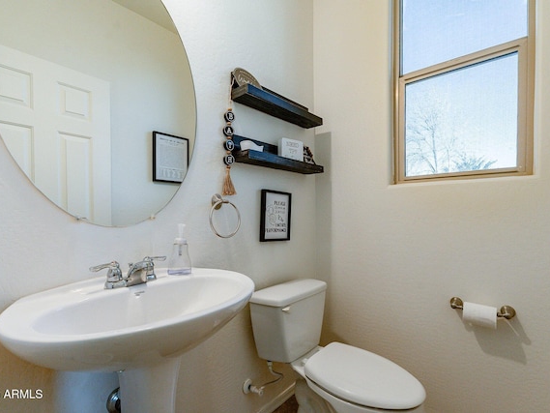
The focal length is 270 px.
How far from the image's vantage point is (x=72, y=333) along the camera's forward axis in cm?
66

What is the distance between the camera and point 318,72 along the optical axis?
5.79 ft

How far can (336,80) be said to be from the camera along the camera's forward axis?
1669 mm

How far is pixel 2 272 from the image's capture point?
71 centimetres

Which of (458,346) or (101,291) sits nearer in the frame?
(101,291)

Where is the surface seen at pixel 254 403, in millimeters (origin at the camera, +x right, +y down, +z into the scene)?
(-101, 1000, 1367)

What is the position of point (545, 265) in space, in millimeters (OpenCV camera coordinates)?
(1105, 241, 1066)

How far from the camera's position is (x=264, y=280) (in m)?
1.42

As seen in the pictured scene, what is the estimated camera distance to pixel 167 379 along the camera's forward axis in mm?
751

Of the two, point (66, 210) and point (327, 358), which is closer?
point (66, 210)

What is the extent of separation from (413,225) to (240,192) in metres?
0.91

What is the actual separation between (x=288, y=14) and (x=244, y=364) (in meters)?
1.94

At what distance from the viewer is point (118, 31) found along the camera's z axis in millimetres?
943

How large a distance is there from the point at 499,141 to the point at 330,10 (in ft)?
4.18

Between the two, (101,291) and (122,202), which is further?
(122,202)

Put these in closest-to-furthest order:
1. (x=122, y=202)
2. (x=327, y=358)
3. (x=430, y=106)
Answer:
(x=122, y=202), (x=327, y=358), (x=430, y=106)

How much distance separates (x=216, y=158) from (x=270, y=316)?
29.6 inches

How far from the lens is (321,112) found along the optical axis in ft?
5.72

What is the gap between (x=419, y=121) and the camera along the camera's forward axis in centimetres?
146

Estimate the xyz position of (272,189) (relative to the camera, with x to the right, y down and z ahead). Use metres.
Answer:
(-0.01, -0.09, 1.47)

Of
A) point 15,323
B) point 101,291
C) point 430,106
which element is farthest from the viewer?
point 430,106

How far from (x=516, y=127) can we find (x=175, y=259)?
61.2 inches

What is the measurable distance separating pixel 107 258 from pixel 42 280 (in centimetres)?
16
